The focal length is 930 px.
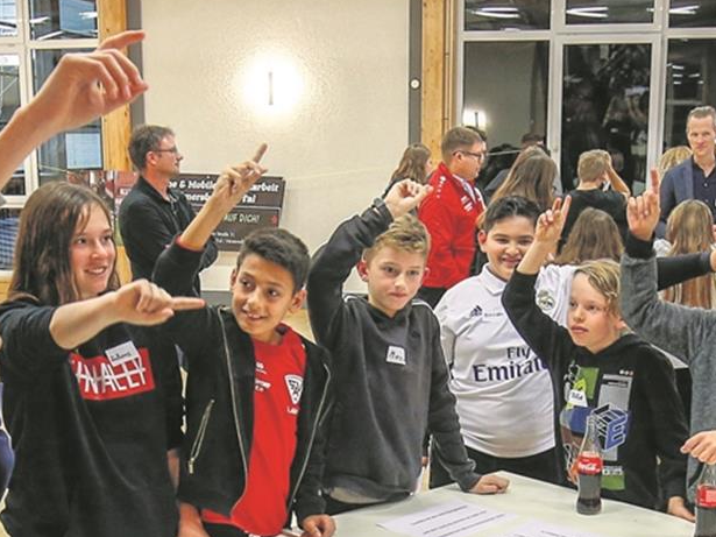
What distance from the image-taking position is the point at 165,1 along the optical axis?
7.70 m

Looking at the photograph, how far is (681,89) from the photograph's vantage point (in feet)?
24.3

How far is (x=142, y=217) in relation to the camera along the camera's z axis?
3.97 meters

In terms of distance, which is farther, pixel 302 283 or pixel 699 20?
pixel 699 20

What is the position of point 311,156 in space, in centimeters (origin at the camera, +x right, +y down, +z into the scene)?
(-40, -93, 772)

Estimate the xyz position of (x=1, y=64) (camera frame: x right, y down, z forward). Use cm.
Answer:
(-325, -186, 825)

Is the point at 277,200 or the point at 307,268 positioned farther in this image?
the point at 277,200

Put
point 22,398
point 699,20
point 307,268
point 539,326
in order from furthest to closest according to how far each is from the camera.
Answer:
point 699,20 > point 539,326 > point 307,268 > point 22,398

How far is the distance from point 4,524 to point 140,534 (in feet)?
0.98

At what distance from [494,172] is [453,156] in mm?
2819

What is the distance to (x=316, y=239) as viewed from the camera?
7.86 m

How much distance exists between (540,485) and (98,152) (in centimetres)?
665

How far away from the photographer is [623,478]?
8.24 feet

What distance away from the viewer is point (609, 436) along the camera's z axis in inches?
98.5

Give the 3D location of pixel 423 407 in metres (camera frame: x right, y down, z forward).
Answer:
(0.17, 0.36, 2.45)

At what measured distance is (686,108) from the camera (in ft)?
24.3

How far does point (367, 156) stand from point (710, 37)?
9.15 ft

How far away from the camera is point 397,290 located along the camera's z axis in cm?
247

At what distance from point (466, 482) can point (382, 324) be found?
1.50ft

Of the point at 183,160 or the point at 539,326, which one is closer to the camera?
the point at 539,326

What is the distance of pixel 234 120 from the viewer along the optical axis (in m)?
7.79

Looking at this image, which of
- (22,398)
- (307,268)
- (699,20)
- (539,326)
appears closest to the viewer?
(22,398)

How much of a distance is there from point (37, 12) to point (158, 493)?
23.5ft
